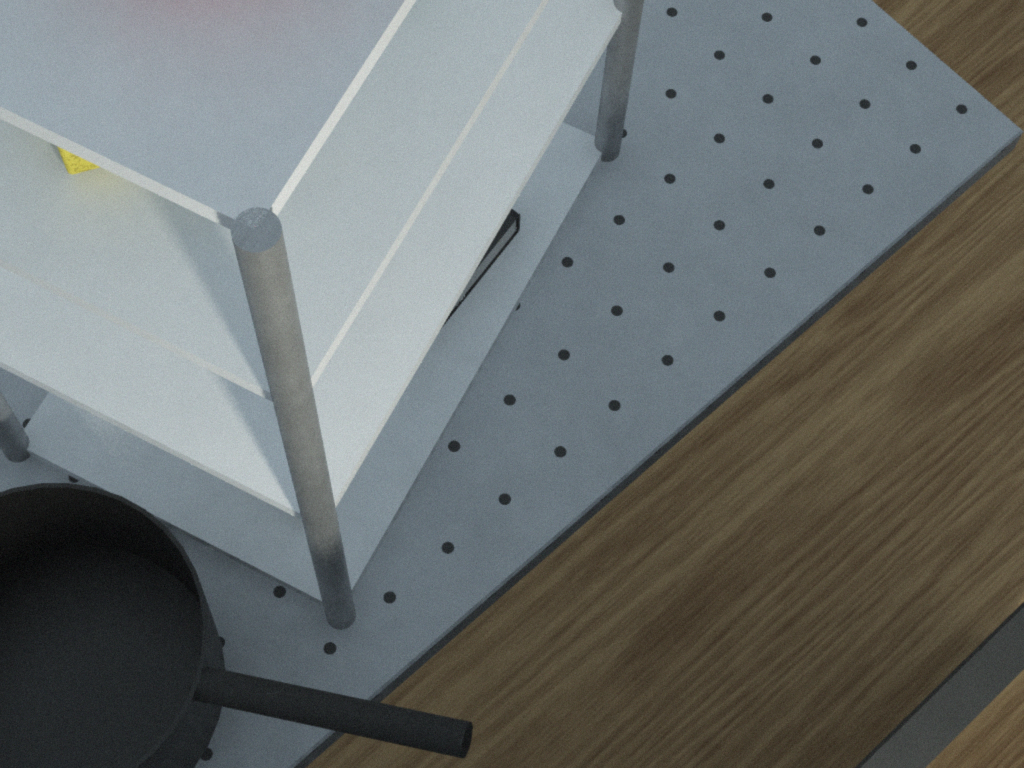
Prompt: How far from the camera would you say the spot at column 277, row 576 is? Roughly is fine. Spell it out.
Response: One hundred twenty-two centimetres.

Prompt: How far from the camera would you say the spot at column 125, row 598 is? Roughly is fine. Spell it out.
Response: One hundred twenty-one centimetres.

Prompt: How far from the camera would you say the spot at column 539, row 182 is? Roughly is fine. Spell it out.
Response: One hundred thirty-four centimetres.

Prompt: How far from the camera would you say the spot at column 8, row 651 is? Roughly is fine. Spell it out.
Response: One hundred twenty centimetres.

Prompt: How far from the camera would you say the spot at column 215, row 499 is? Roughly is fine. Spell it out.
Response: One hundred twenty-four centimetres.

